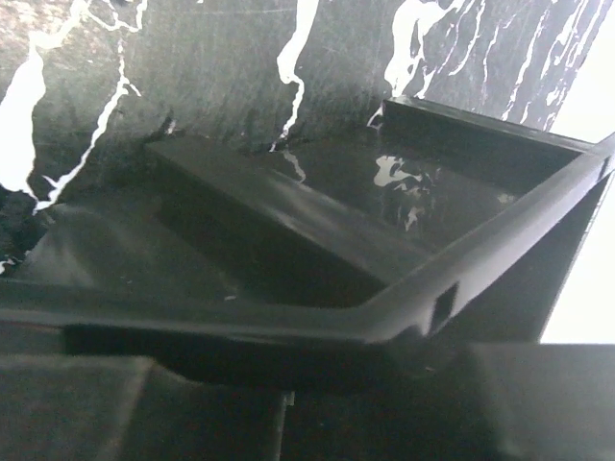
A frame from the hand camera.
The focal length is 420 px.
From the point at (110, 414), how far is the point at (218, 158) (millimeters)?

My estimate is 76 mm.

How much farther than the point at (109, 88) is the point at (304, 29) from the camera (millimeters)?

Just about 29 mm.

Need depth of the point at (110, 414) from the camera. Use millimeters.

31 mm or so.

Kindly provide the distance between the point at (440, 101) and the point at (153, 134). Use millimeters.

Close to 138 mm.

Please tell me the depth of the point at (440, 101) as seen from the camera. Use millimeters.

I'd estimate 191 mm.

Identify the one closer to the camera: the point at (581, 237) or the point at (218, 158).

The point at (218, 158) is the nearer one.

